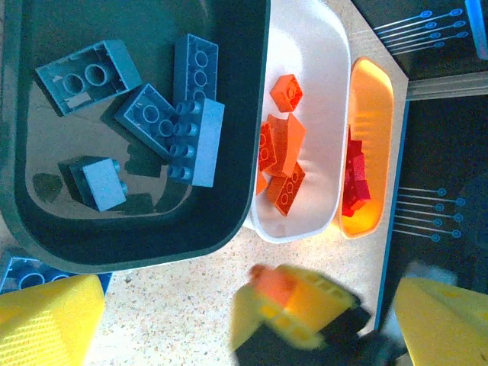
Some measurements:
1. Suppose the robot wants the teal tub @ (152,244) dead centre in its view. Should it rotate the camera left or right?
left
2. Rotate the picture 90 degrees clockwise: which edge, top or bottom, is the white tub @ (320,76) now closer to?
bottom
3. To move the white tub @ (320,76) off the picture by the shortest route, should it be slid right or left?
right
